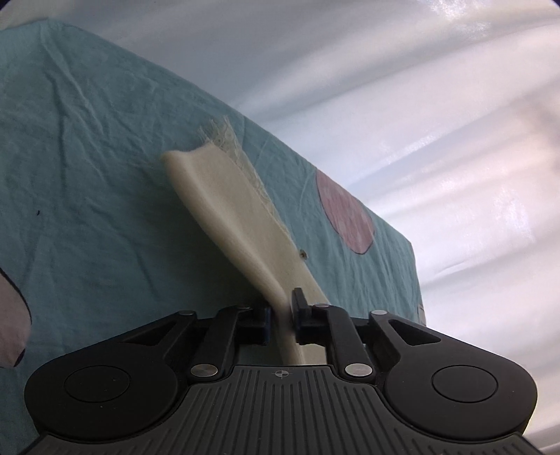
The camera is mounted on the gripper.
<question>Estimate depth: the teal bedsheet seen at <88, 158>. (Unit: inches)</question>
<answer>Roughly 4.3 inches</answer>
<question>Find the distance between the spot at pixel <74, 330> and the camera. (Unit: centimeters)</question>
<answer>Roughly 8.3 centimeters</answer>
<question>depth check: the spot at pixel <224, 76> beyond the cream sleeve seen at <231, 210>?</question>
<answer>Yes</answer>
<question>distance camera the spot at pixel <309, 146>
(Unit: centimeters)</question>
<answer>Roughly 50.9 centimeters</answer>
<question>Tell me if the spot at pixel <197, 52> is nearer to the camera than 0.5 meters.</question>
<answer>Yes</answer>
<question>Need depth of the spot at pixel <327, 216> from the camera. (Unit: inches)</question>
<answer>Roughly 11.4 inches</answer>
